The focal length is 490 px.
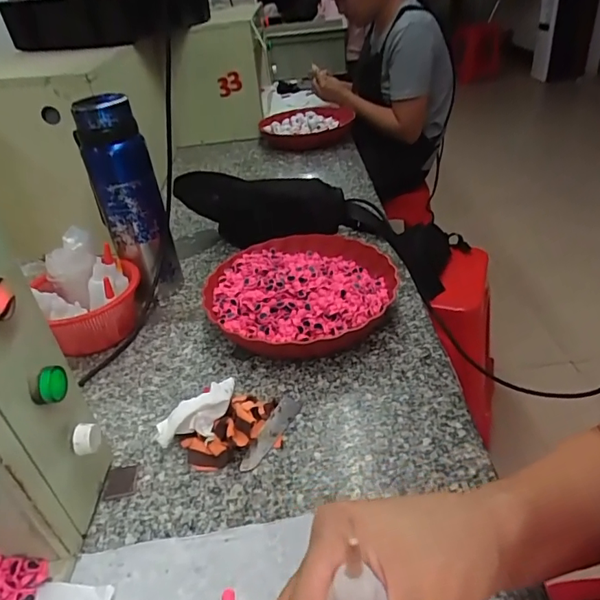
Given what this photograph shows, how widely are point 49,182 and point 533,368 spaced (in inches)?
55.88

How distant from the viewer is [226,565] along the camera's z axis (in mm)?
389

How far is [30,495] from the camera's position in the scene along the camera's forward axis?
0.351 metres

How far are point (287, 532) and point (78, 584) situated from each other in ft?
0.550

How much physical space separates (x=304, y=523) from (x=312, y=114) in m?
1.146

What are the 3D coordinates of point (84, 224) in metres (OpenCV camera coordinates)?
(-0.330, -0.116, 0.757)

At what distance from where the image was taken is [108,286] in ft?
2.016

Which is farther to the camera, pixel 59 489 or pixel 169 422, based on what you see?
pixel 169 422

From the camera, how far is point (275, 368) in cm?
57.5

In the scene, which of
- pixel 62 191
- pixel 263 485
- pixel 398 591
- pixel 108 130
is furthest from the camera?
pixel 62 191

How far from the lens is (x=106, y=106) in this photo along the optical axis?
1.912ft

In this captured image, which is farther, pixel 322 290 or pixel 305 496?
pixel 322 290

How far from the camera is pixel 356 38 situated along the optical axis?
2269mm

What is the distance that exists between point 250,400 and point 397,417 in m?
0.149

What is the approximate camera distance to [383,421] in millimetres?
496

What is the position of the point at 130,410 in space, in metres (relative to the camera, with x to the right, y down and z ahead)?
(-0.188, 0.122, 0.546)

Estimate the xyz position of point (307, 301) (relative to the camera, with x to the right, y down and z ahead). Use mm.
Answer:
(9, 1, 593)

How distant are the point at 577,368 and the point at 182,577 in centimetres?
149.4

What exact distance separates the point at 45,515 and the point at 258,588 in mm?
169

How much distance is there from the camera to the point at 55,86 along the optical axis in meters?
0.683

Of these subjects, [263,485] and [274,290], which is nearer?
[263,485]

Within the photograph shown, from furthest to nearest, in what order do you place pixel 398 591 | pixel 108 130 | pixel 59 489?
pixel 108 130 → pixel 59 489 → pixel 398 591

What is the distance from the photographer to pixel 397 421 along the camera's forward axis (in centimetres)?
49.4
